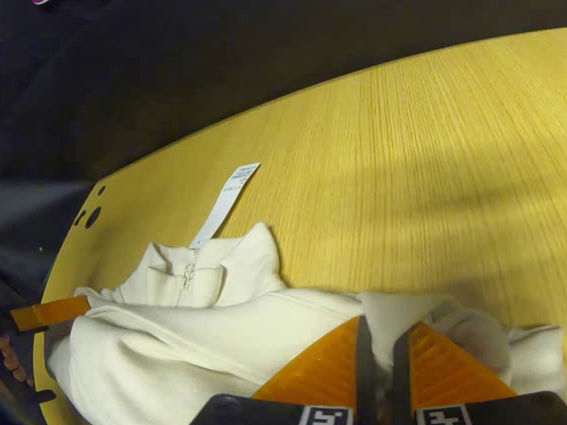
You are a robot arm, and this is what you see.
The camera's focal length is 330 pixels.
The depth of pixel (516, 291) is 12.8cm.
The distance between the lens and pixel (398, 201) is 21.0cm.
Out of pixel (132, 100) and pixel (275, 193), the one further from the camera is pixel (132, 100).
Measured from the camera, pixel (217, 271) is 24.8cm away.
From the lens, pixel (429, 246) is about 17.6cm away.
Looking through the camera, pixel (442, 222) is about 18.0cm away.
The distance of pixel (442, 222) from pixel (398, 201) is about 3.9cm.
